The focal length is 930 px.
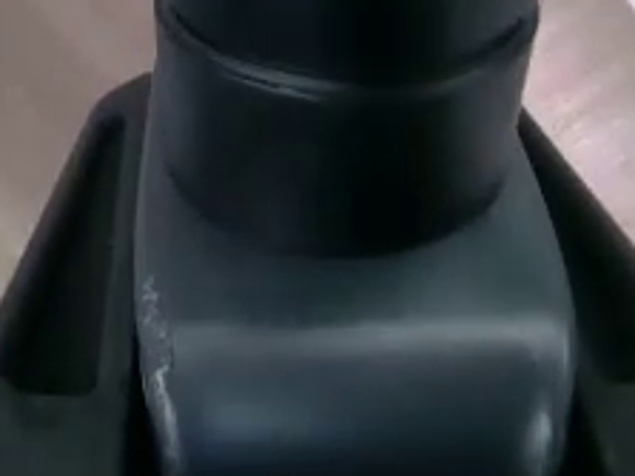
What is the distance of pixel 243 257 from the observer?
7.9cm

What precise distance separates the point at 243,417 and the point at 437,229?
0.023 m

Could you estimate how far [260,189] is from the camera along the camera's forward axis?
2.99 inches

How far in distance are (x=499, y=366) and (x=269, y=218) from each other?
22mm

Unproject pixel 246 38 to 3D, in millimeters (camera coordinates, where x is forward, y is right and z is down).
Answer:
(68, -5, -15)

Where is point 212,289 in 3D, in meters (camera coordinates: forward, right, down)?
(0.077, -0.009, 0.004)

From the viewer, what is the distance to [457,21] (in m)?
0.068

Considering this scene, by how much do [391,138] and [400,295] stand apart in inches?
0.54

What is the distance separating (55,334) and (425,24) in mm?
45

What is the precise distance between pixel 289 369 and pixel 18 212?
38.5 cm

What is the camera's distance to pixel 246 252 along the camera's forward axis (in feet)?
0.262

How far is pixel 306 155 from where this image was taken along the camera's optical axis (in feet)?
0.239

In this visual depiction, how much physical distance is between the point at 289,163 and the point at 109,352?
24mm

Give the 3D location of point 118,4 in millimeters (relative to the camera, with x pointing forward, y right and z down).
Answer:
(515, -114, -134)

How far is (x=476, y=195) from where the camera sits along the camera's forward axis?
8.2cm

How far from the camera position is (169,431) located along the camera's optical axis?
0.076m

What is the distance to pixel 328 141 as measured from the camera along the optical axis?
72 mm

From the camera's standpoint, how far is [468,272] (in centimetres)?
8.0
